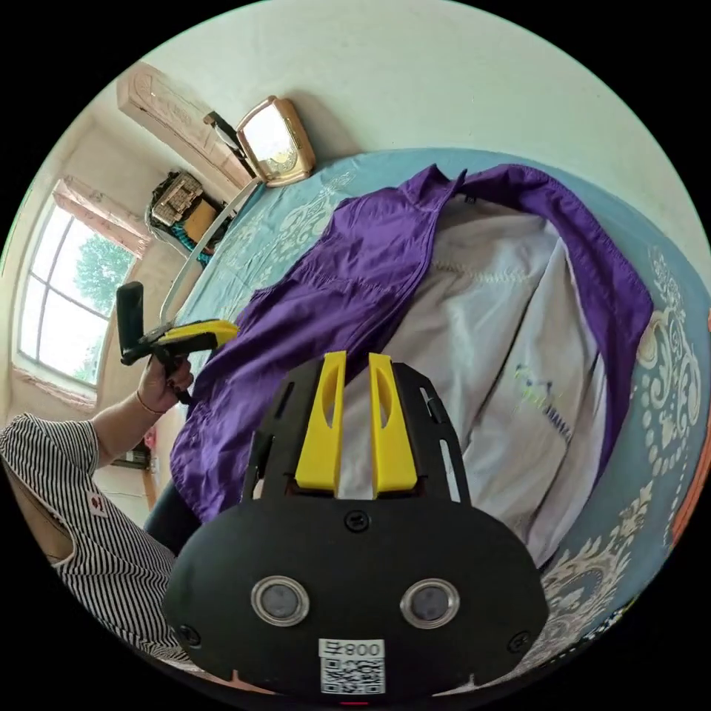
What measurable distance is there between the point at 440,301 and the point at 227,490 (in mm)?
425

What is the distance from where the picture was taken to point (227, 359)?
13.93 inches

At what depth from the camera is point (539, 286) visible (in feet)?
0.459

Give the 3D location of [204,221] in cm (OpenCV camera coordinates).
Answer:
(-148.5, -133.8, 139.7)

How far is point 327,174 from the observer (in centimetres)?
45.6

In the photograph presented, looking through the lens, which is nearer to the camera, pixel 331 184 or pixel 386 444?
pixel 386 444

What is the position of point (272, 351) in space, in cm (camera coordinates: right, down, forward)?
(-13.3, -1.5, 30.4)

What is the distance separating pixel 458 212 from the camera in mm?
213

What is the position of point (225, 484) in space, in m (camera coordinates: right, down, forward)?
(-0.225, 0.208, 0.272)

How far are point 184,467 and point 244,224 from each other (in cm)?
83.9

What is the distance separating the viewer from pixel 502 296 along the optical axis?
16.7cm

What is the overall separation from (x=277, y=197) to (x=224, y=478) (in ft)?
2.773

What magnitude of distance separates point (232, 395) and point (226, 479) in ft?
0.488

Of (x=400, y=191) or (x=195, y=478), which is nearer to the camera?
(x=400, y=191)

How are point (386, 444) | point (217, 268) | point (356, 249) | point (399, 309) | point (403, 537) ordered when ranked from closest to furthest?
point (403, 537) → point (386, 444) → point (399, 309) → point (356, 249) → point (217, 268)

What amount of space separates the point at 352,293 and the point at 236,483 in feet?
1.111

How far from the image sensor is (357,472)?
197 mm

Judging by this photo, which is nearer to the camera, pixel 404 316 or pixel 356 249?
pixel 404 316

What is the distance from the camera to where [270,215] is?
0.538 metres

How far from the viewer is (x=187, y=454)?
1.099 feet

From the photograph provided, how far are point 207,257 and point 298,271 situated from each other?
2089 mm

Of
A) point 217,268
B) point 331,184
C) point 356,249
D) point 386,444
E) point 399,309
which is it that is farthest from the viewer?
point 217,268

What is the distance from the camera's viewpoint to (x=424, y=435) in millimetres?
73
